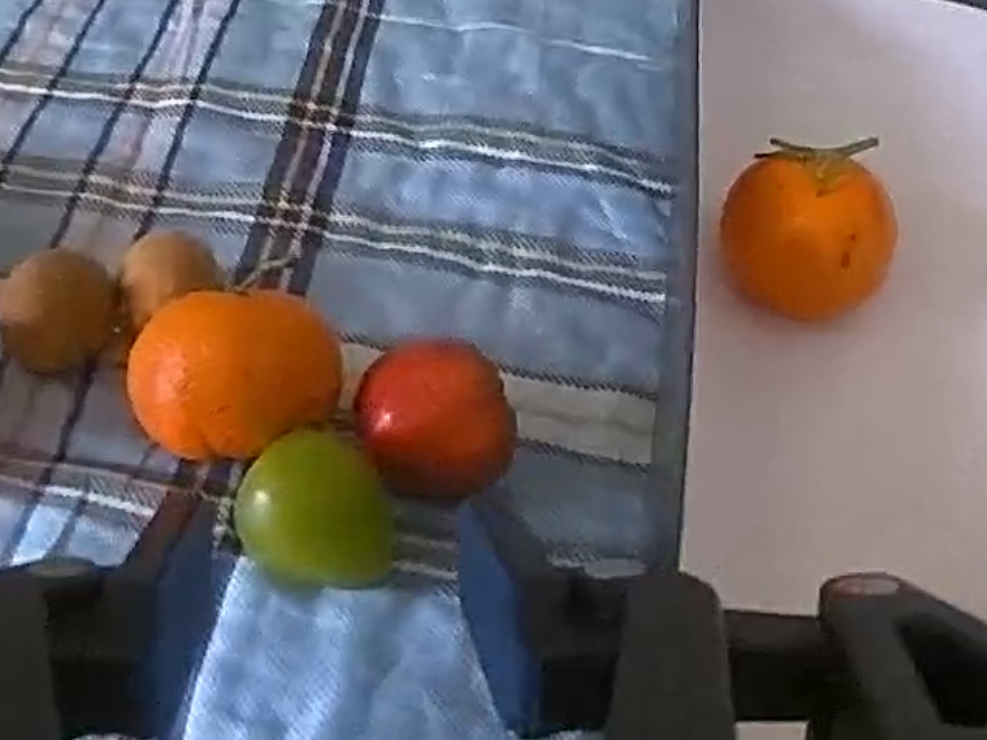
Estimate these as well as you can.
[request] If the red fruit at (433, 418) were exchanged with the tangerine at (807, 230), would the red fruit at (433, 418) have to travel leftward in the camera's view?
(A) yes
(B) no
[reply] B
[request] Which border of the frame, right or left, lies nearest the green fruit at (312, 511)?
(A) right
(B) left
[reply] B
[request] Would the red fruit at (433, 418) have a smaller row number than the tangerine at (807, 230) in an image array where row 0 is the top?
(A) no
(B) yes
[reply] A
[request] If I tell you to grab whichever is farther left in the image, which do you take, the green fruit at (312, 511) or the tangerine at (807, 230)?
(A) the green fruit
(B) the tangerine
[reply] A
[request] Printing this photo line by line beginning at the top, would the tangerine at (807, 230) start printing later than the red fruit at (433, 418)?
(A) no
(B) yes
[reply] A
